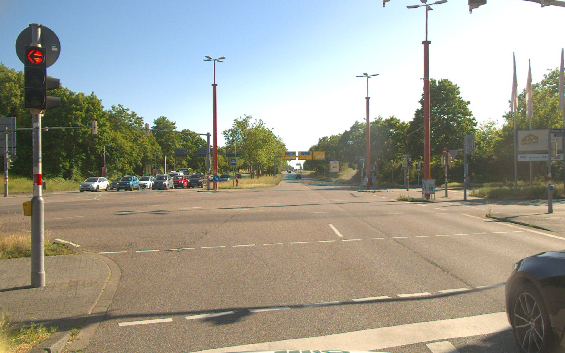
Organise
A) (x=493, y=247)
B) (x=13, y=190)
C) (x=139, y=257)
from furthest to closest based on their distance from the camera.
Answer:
(x=13, y=190) → (x=493, y=247) → (x=139, y=257)

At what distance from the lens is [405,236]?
40.4ft

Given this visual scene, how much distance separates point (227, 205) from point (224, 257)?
15.2m

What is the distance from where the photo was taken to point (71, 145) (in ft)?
204

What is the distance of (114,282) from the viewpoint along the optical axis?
7.06 meters

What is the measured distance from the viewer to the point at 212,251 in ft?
32.7

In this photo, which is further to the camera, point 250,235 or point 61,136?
point 61,136

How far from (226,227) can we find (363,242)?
4.70 m

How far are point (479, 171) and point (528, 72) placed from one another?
32.0m

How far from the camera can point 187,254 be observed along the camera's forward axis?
374 inches

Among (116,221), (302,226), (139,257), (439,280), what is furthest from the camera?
(116,221)

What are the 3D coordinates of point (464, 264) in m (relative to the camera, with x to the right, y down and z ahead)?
(3.20, 1.55, 8.56)

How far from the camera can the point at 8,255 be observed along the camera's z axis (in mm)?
9116

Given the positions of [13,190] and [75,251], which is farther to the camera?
[13,190]

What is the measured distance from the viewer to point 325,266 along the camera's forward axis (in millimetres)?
8165

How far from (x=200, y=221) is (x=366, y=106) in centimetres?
4214

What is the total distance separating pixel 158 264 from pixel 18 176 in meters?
59.3

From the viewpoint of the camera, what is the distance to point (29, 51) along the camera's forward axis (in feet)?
21.0

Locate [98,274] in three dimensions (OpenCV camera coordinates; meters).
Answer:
(-2.99, 1.52, 7.52)

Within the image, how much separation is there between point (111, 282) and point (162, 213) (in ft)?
40.1

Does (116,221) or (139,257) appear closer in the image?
(139,257)

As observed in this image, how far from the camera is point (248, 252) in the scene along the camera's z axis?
32.0ft

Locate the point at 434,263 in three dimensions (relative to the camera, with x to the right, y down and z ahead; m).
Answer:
(2.71, 1.57, 8.71)
